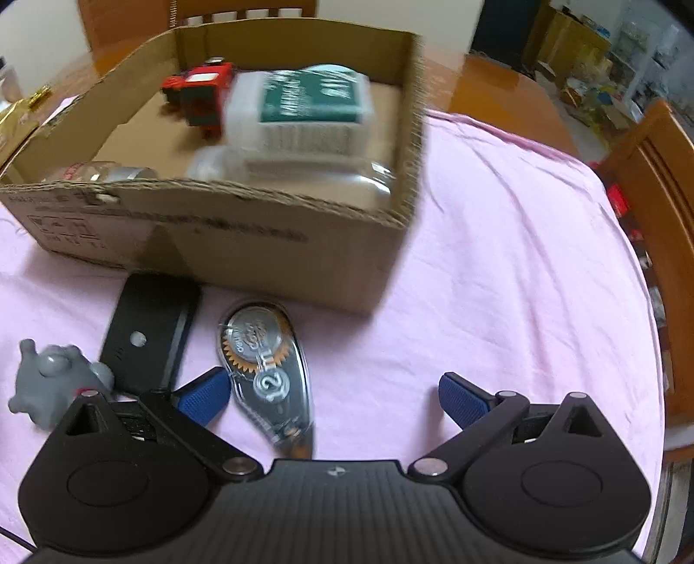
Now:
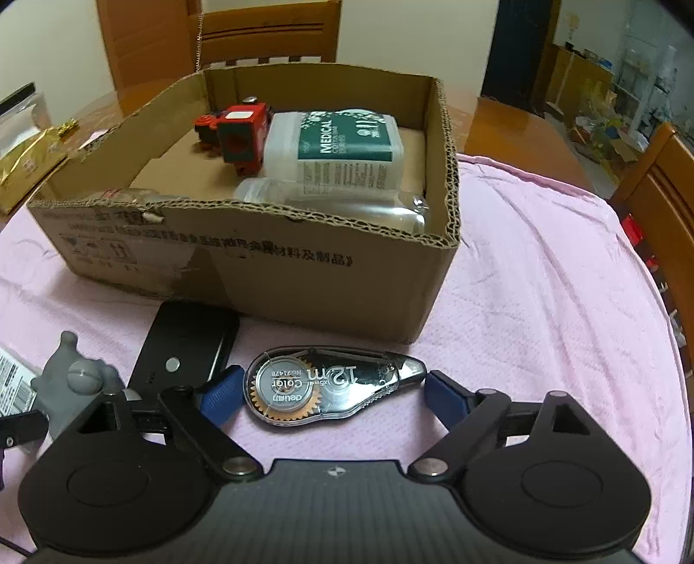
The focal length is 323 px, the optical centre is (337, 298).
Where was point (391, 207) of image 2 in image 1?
[354, 174]
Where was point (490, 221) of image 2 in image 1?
[466, 184]
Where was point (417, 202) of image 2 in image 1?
[382, 170]
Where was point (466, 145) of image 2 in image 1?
[450, 103]
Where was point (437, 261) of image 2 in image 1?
[393, 238]
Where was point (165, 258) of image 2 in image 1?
[126, 234]
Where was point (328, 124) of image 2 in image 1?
[296, 84]
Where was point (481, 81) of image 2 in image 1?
[471, 37]
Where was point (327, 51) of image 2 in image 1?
[309, 3]
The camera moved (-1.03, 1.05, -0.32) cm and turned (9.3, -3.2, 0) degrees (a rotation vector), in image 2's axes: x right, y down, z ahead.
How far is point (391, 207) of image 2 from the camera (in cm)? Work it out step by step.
In image 1: (354, 174)
Lens distortion: small
With the camera's turn undone = (354, 174) rotated by (-9.3, 3.2, 0) degrees = (371, 231)
Disparity in y = 231 - 207 = 24 px
Pixels from centre = 231 - 298 = -67 px
Depth = (focal length * move down - pixels from centre * move ahead) / disparity = (323 * 1.05 - (-67) * (-0.32)) / 24 = (339.15 - 21.44) / 24 = 317.71 / 24 = 13.2 cm
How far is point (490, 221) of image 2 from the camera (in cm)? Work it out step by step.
In image 1: (466, 184)
Lens distortion: too large to triangulate
Depth by eye ≈ 22.9 cm
